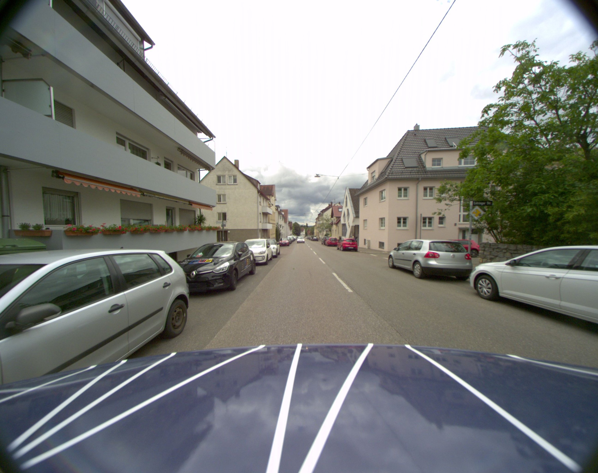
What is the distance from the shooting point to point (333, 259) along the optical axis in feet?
48.7

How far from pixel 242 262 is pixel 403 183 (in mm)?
18649

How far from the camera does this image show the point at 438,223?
20082mm

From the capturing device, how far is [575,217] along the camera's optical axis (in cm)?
637

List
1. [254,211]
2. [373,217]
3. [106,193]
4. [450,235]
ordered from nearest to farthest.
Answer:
[106,193] < [450,235] < [373,217] < [254,211]

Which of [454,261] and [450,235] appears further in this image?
[450,235]

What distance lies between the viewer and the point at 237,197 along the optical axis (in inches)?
1188

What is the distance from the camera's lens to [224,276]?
19.3 ft

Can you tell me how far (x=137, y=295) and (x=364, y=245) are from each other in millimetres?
27799

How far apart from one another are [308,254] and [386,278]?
33.4 ft

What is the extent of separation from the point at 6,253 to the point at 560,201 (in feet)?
49.7

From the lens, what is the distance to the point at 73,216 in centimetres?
707

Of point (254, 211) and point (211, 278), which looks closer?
point (211, 278)

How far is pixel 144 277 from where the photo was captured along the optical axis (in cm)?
299

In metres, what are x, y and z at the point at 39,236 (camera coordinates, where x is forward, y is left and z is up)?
(5.25, 6.53, 0.05)

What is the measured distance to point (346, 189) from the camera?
3960 centimetres

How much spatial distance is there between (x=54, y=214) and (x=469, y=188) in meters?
15.4

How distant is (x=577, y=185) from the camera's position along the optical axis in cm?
759

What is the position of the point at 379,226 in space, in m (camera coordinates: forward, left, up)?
(23.18, -8.73, 1.37)

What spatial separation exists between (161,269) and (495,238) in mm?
12886

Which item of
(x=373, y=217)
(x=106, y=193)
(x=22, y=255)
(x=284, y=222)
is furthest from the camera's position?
(x=284, y=222)

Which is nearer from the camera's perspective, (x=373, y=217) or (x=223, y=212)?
(x=373, y=217)

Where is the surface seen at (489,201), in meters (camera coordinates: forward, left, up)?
(8.90, -8.03, 1.57)
